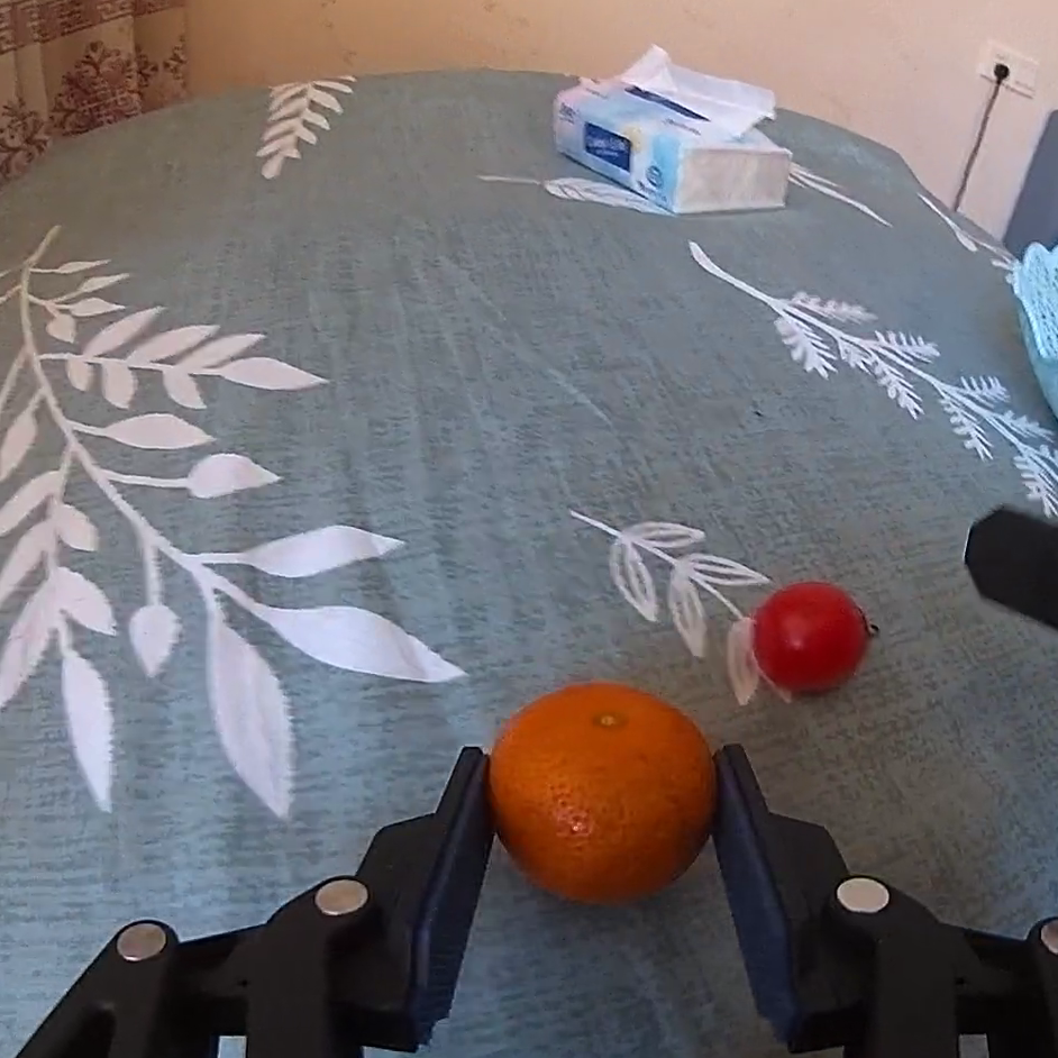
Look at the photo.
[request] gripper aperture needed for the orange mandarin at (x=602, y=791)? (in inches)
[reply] 1.4
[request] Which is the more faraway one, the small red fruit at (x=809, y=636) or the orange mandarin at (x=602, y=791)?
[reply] small red fruit
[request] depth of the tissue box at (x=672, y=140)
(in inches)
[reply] 12.0
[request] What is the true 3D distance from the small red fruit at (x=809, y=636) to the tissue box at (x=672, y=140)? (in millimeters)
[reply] 288
